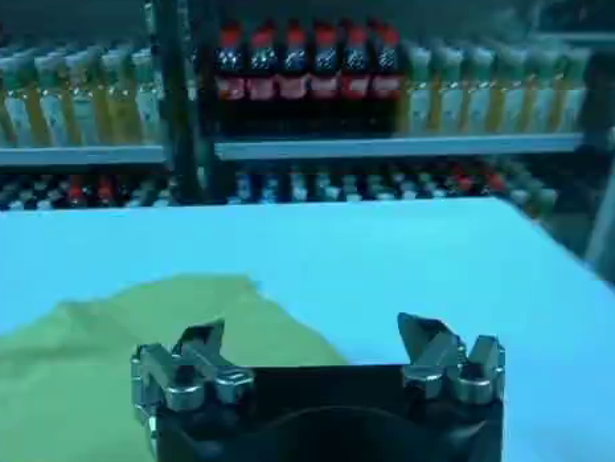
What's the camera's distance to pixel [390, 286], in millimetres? 517
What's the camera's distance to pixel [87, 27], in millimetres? 1118
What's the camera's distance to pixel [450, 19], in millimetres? 1178
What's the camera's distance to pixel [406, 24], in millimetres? 1172
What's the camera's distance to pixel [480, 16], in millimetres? 1183
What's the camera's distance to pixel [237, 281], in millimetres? 510
